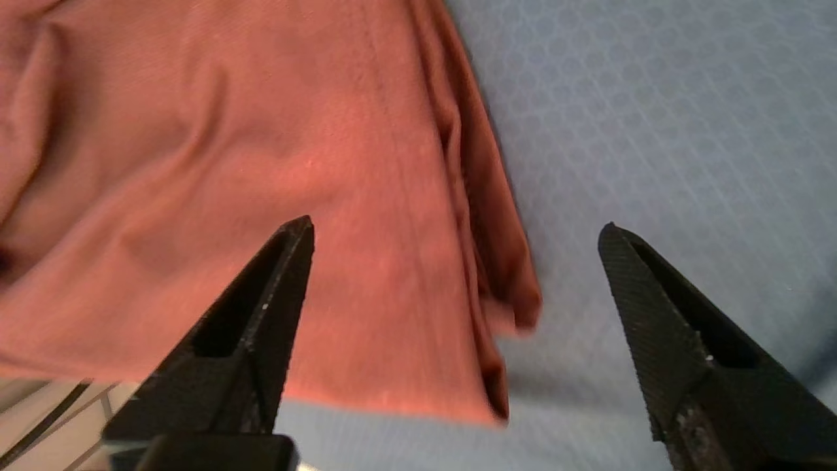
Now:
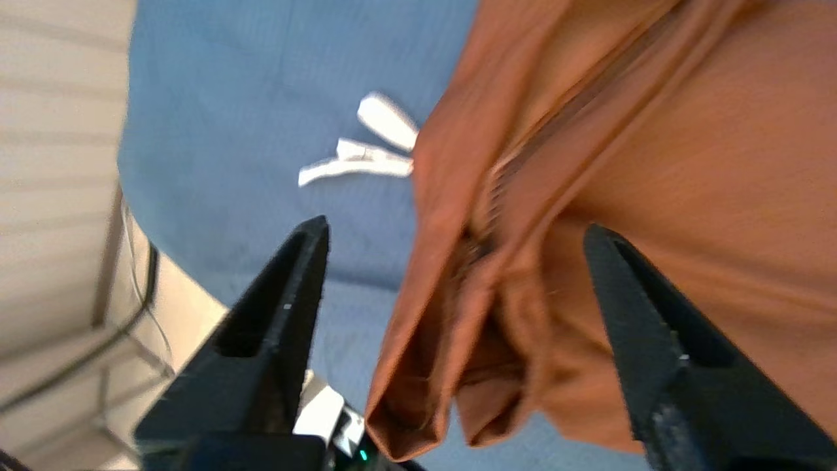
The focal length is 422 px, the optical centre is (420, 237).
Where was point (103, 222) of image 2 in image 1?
hidden
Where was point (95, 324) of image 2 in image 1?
hidden
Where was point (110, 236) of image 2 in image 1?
hidden
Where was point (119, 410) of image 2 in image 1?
hidden
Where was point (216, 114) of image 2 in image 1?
out of view
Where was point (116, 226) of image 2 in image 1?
hidden
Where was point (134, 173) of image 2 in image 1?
out of view
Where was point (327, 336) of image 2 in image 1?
hidden
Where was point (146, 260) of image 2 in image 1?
hidden
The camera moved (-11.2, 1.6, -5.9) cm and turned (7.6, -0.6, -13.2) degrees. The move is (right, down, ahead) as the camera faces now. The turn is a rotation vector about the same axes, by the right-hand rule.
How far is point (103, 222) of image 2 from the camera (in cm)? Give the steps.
Match in image 1: hidden, so can't triangulate
Depth: about 132.1 cm
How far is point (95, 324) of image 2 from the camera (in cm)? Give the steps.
Match in image 1: hidden, so can't triangulate
Depth: about 153.1 cm
